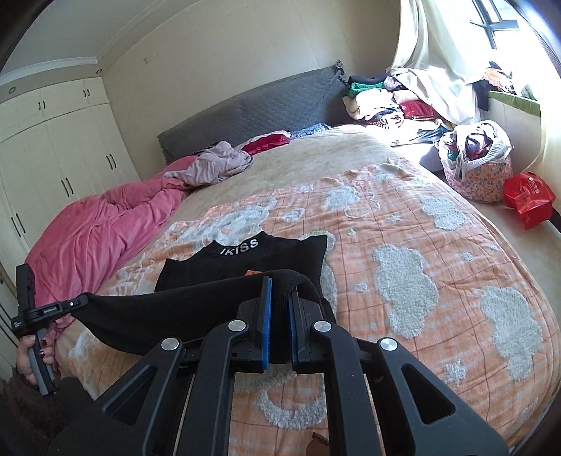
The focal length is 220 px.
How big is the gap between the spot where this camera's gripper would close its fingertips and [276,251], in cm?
29.9

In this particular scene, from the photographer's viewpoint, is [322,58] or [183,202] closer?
[183,202]

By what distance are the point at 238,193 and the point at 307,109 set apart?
140.3cm

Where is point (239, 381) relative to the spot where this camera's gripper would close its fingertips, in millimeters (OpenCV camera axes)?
(-51, 156, 94)

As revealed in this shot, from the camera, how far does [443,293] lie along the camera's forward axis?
0.22 metres

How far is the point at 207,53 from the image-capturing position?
69.13 inches

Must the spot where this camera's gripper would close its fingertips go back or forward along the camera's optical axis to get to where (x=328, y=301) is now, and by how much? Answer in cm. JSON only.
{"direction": "forward", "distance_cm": 15.9}

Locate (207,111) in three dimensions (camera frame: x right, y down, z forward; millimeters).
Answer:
(-782, -1298, 2001)

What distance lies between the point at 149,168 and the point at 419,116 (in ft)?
10.34

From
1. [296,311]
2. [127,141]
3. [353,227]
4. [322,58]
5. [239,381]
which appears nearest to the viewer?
[296,311]

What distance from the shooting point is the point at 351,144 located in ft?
3.36

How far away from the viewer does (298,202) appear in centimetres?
61.7

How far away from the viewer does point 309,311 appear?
0.291 feet

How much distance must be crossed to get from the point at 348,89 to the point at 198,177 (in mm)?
1527

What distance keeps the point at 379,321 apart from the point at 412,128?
1.54 meters

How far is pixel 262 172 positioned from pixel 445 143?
1.24 m

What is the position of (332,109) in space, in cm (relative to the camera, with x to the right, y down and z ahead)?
(50.7, -114.7, 177.3)

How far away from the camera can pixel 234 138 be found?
2.04m

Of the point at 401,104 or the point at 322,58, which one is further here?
the point at 322,58

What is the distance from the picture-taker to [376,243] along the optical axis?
35.8cm

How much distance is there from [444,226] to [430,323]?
0.21 m

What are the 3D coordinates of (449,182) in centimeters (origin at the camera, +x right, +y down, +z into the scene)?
(113.2, -32.0, 106.9)

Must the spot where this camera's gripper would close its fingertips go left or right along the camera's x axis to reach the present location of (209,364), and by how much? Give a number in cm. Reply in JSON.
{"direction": "left", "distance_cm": 2.3}

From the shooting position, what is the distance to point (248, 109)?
1907 millimetres

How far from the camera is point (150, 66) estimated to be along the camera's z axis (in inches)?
70.82

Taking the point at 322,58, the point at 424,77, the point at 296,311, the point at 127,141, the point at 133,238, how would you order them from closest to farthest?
the point at 296,311
the point at 133,238
the point at 424,77
the point at 322,58
the point at 127,141
